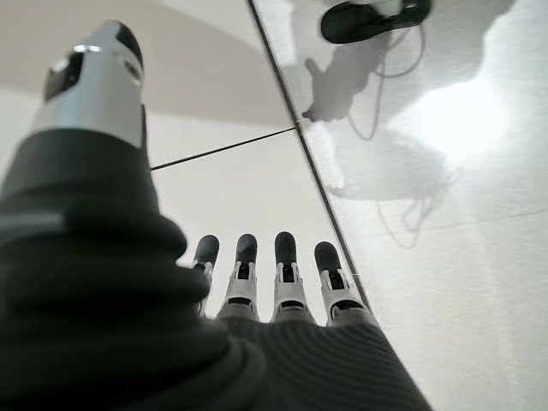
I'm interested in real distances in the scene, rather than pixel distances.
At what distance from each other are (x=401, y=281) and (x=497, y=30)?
493mm

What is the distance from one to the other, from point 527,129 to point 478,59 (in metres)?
0.14

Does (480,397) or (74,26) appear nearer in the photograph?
(74,26)

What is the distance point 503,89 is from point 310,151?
1.086 feet

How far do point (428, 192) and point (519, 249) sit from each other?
0.601 ft

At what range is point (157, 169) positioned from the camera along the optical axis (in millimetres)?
270

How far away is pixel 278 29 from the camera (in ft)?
1.84

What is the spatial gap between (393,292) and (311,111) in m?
0.45

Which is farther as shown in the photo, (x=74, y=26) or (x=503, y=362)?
(x=503, y=362)

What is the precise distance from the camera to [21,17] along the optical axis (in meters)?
0.21

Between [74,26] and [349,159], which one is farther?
[349,159]

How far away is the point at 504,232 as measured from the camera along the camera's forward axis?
1.680 feet

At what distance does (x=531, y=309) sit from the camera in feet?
1.74

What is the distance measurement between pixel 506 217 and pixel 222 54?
0.58m

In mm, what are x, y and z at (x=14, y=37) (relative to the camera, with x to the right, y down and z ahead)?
(-177, -112, 200)

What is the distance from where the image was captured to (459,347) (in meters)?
0.59

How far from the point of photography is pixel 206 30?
0.40 metres

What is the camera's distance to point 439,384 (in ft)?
2.00

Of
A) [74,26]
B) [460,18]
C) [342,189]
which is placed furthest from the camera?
[342,189]

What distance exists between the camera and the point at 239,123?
16.06 inches

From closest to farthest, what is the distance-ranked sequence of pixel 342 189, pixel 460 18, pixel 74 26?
1. pixel 74 26
2. pixel 460 18
3. pixel 342 189

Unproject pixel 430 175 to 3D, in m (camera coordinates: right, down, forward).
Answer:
(0.340, -0.028, 0.533)

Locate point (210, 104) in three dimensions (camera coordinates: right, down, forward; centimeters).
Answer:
(-6.2, -11.7, 36.5)
